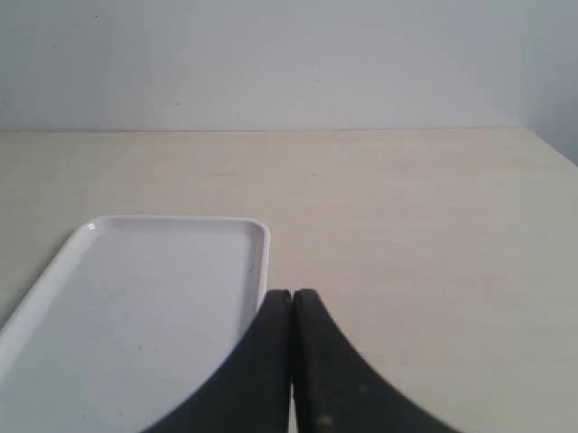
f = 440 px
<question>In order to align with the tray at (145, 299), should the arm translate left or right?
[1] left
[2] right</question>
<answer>1</answer>
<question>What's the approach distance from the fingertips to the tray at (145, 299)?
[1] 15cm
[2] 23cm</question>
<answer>2</answer>
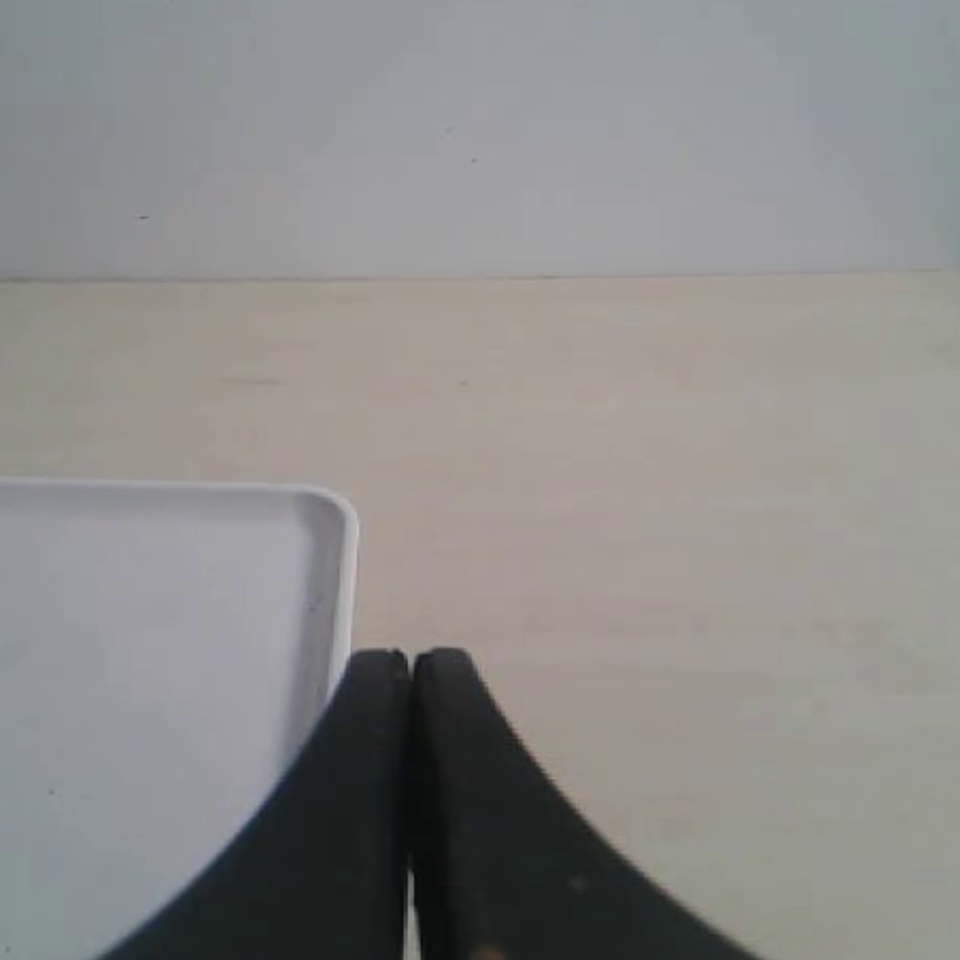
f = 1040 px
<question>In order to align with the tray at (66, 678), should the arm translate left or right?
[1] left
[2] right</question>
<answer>1</answer>
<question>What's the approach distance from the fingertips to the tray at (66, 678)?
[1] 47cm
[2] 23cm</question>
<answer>2</answer>
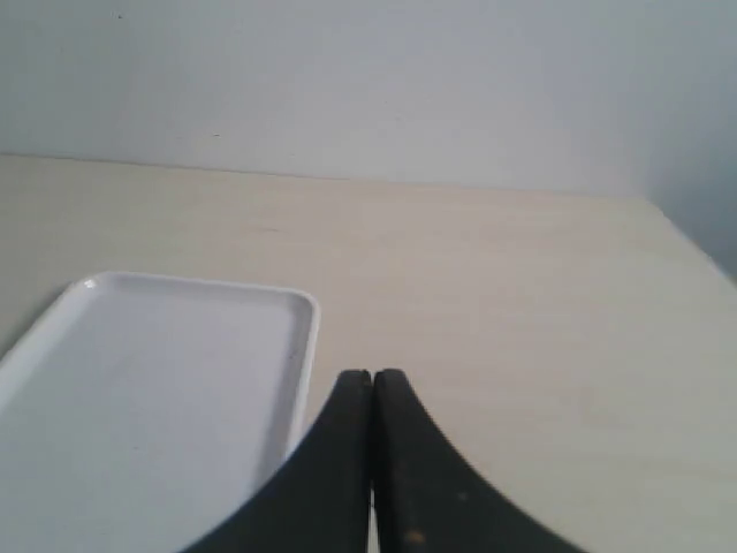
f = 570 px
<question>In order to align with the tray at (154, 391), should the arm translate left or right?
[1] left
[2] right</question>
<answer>1</answer>
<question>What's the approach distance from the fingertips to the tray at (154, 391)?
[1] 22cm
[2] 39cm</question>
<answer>1</answer>
